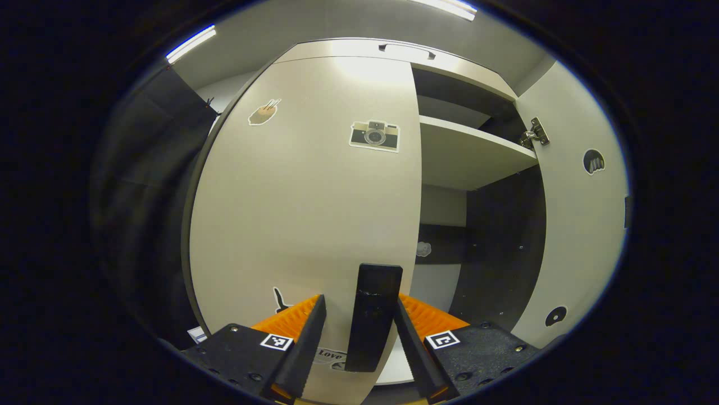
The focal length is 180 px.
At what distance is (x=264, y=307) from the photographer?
0.145 m

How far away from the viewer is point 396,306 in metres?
0.112

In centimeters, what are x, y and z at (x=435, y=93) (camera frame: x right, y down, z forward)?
(16.1, -26.2, 27.6)

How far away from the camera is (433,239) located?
466 mm

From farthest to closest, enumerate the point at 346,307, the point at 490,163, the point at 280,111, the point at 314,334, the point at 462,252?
1. the point at 462,252
2. the point at 490,163
3. the point at 280,111
4. the point at 346,307
5. the point at 314,334

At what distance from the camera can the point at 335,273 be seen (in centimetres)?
15.4

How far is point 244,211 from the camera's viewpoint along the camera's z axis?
0.162 meters

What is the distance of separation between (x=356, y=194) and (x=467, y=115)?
1.246 feet

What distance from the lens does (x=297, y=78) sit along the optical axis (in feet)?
0.647

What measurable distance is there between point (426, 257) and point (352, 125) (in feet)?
1.431

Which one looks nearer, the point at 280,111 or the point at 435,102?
the point at 280,111

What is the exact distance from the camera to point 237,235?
0.158 metres

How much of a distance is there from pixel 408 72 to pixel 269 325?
375mm

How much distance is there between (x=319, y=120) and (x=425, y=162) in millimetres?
216

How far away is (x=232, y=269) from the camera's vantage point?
151 mm

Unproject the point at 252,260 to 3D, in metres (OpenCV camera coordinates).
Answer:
(-0.107, 0.064, 0.154)

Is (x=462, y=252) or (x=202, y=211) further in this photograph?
(x=462, y=252)

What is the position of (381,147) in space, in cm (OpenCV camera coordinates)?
(2.5, -6.9, 17.7)

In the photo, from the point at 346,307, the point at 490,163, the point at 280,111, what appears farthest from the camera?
the point at 490,163

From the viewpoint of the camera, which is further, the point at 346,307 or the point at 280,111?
the point at 280,111

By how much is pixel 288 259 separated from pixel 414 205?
13.4 centimetres

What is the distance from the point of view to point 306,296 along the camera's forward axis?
0.490 feet

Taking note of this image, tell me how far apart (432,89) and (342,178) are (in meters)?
0.303
